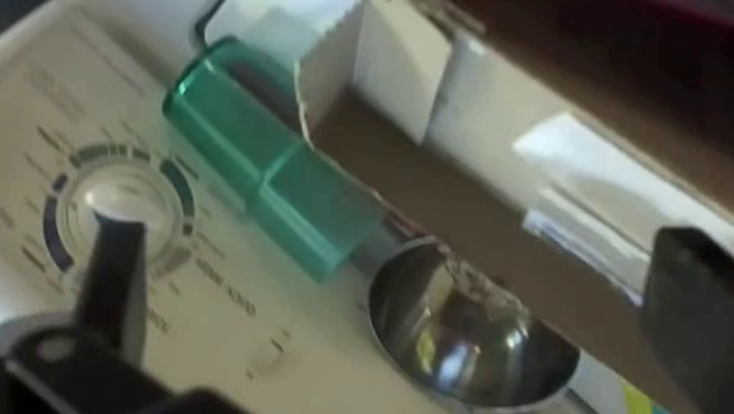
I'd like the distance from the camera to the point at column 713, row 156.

31.5 centimetres

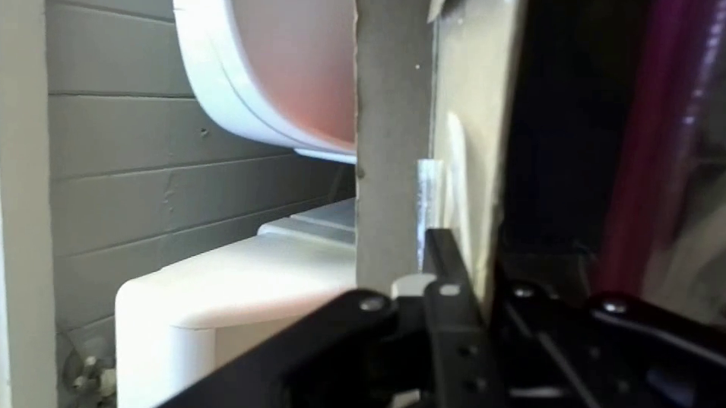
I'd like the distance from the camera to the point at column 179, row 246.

71.0 centimetres

